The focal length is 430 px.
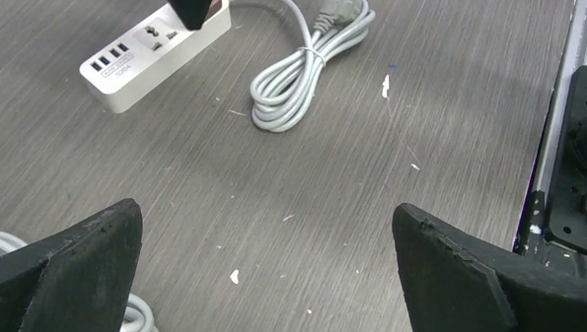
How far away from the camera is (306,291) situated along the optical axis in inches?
13.04

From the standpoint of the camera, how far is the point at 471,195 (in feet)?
1.23

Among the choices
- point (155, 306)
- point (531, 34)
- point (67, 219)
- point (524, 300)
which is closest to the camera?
point (524, 300)

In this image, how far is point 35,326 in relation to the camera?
0.08 metres

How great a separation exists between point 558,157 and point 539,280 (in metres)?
0.36

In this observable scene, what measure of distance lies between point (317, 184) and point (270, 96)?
0.09 m

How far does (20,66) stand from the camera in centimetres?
41.2

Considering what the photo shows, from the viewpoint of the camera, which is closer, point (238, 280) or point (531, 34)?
point (238, 280)

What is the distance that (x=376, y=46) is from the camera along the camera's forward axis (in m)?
0.45

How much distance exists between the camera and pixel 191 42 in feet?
1.35

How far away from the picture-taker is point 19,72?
0.41 metres

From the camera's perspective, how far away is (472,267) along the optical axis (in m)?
0.09

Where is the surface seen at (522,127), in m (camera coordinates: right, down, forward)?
(0.215, -0.037, 0.410)

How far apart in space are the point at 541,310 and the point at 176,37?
0.39m

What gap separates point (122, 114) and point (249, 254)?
0.591ft

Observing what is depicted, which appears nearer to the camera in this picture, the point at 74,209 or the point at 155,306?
the point at 155,306

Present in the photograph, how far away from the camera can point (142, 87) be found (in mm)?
393

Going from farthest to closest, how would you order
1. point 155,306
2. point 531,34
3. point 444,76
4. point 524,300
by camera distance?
point 531,34
point 444,76
point 155,306
point 524,300

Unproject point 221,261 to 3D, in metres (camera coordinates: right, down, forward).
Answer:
(-0.058, 0.076, 0.338)

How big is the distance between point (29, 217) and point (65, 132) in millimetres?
84

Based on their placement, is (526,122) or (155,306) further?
(526,122)

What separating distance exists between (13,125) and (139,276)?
0.19 metres

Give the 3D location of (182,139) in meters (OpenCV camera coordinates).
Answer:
(-0.102, -0.025, 0.385)
